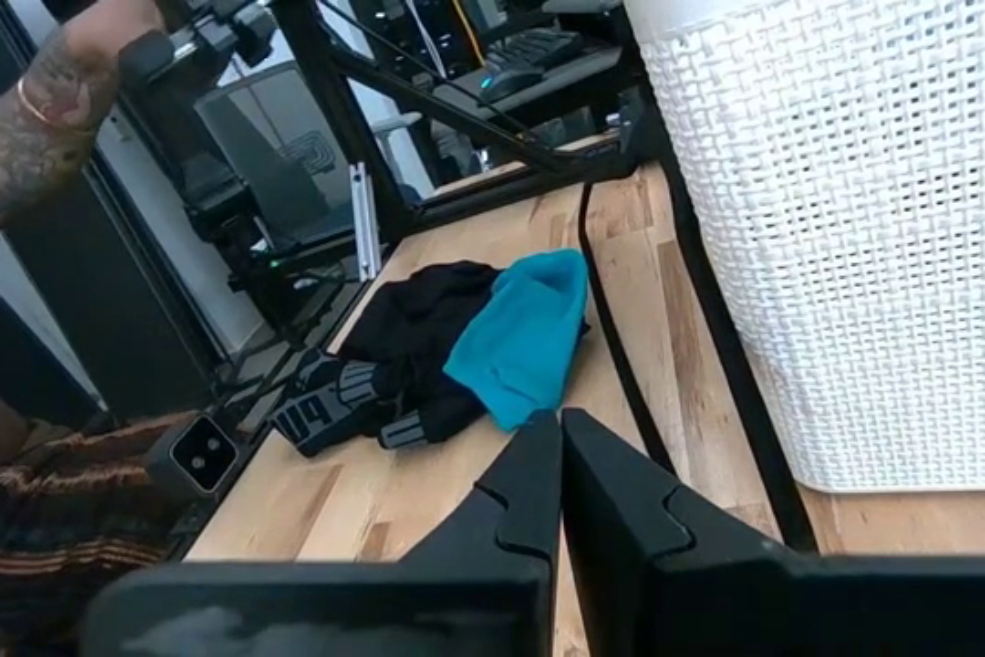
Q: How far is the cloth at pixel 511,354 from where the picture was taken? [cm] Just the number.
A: 37.9
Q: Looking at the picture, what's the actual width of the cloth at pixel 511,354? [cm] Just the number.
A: 6.4
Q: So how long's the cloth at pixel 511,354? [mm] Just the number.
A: 119
